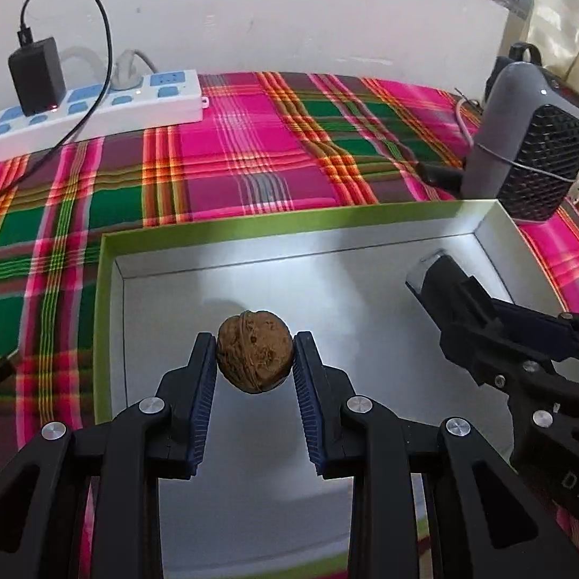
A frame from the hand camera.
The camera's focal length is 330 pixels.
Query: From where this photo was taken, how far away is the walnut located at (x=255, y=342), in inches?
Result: 4.2 in.
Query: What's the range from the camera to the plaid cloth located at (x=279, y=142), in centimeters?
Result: 25.6 cm.
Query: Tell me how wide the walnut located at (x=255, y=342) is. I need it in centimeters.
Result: 2.6 cm.
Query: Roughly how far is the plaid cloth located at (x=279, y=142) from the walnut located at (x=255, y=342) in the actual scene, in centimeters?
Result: 19.4 cm.
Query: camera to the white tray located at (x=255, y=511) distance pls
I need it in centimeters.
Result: 10.2 cm.
